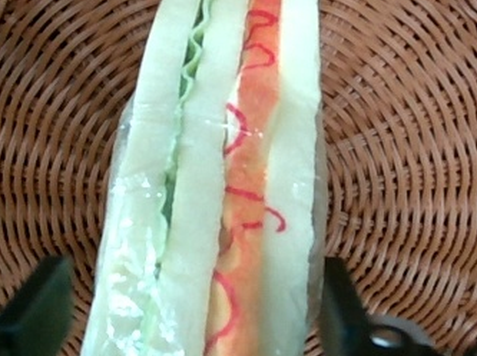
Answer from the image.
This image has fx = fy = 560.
What does the arm have to do, in the gripper's frame, to bring its fingertips to the sandwich located at <222, 220>?
A: right: 1 centimetre, down: 3 centimetres, back: 3 centimetres B: right: 1 centimetre, up: 3 centimetres, back: 3 centimetres
=> B
